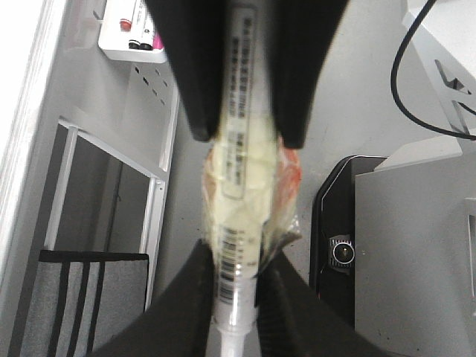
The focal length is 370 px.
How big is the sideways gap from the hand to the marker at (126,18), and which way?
Left 13.7 cm
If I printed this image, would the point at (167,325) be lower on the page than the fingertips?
Yes
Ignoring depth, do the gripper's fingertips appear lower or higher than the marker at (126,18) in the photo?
Lower
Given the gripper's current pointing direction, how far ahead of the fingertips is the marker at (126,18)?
Approximately 41.4 cm
